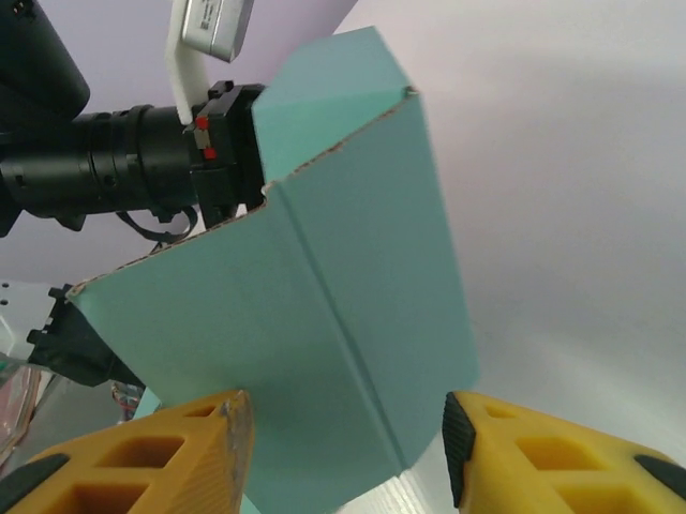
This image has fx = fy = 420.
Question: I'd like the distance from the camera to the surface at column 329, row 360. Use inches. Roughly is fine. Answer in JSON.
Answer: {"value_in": 4}

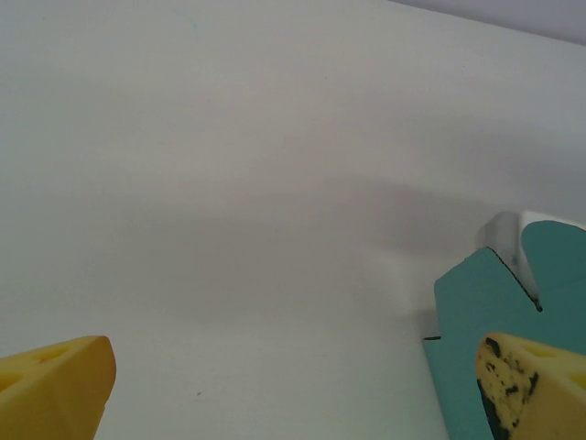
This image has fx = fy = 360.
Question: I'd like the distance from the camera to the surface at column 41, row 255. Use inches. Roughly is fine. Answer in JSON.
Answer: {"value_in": 10}

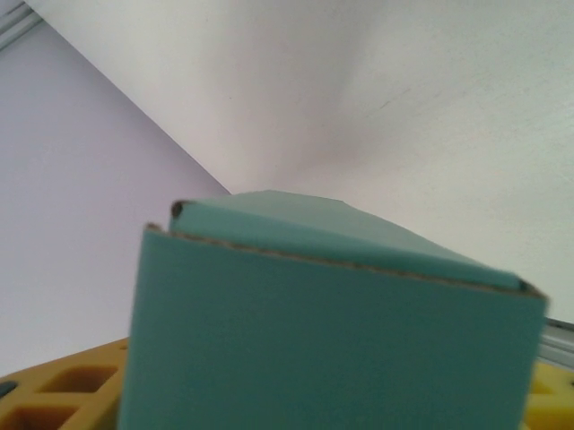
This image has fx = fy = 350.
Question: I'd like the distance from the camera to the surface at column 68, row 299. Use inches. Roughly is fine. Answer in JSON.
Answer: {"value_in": 25}

